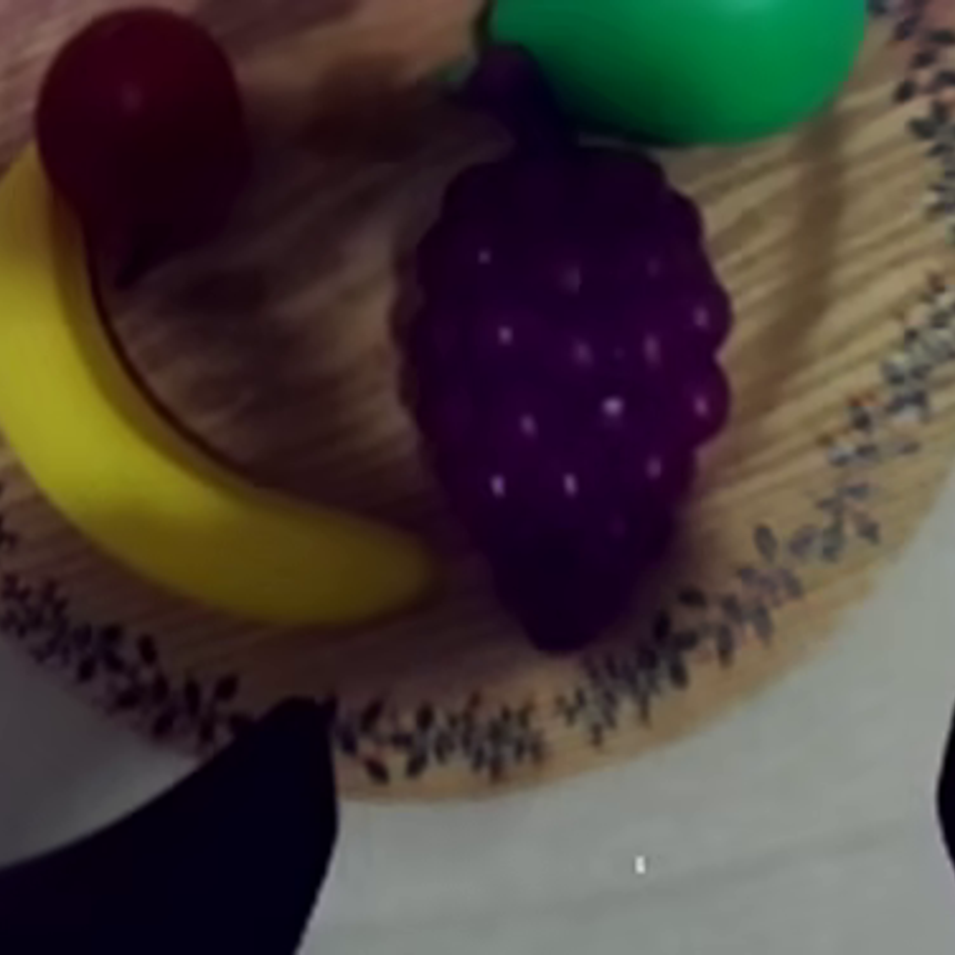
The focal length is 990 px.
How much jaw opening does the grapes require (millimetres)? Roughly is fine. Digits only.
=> 72
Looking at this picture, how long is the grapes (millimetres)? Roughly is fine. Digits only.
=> 105
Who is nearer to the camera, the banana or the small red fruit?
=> small red fruit
